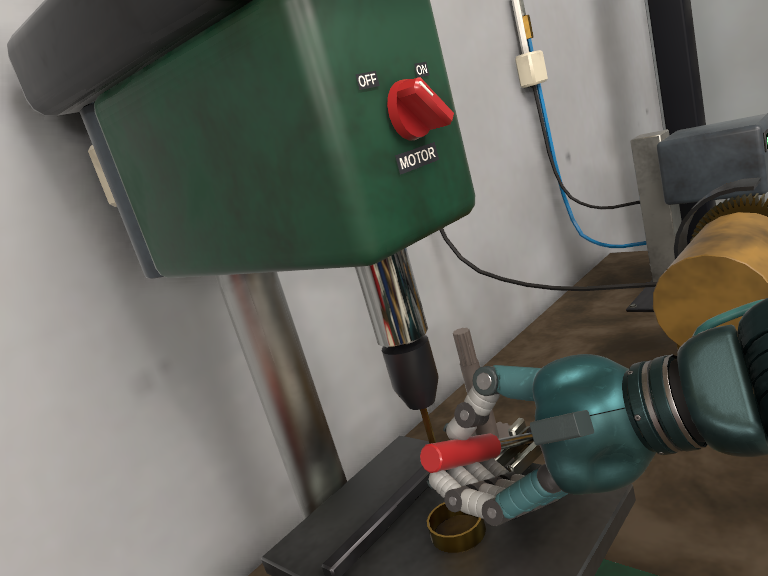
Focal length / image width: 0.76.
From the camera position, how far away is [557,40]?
1471 millimetres

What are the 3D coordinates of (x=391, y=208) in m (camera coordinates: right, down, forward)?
(0.005, -0.052, 0.385)

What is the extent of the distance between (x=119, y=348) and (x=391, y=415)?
48.0 centimetres

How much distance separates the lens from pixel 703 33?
6.092 ft

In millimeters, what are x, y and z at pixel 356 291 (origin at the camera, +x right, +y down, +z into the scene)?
(-44, 6, 944)

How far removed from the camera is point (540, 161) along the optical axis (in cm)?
139.6

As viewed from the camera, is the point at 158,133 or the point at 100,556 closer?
the point at 158,133

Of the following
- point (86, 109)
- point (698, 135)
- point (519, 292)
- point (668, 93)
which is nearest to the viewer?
point (86, 109)

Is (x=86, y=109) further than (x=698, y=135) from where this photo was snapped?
No

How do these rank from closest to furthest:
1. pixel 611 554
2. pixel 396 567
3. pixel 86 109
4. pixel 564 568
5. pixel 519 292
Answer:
pixel 564 568 → pixel 396 567 → pixel 86 109 → pixel 611 554 → pixel 519 292

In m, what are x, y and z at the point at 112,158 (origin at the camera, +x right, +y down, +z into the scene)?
(-0.267, -0.127, 0.576)

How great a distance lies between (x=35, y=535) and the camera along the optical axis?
1.979 feet

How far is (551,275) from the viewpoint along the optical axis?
4.676 feet

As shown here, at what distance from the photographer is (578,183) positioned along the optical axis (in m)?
1.543

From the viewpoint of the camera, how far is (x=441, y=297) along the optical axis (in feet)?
3.630

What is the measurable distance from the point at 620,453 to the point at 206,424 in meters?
0.536

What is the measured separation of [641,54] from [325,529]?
187.9cm

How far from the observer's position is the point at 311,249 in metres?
0.403

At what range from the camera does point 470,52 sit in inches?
46.90

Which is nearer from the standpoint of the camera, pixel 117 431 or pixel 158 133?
pixel 158 133

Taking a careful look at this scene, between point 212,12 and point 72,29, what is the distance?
161mm

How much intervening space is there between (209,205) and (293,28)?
173 mm

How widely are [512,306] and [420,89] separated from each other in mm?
977
